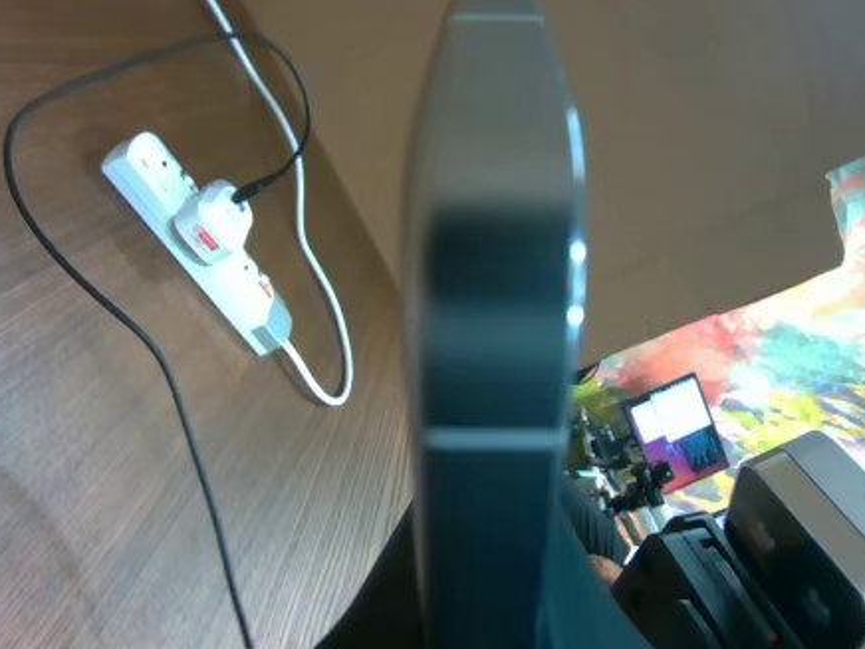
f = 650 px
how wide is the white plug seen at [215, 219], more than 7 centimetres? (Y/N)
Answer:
N
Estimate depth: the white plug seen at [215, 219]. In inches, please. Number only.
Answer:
19.0
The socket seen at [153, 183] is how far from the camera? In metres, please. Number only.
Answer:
0.475
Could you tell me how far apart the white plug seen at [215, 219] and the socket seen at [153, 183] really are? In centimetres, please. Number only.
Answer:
5.0
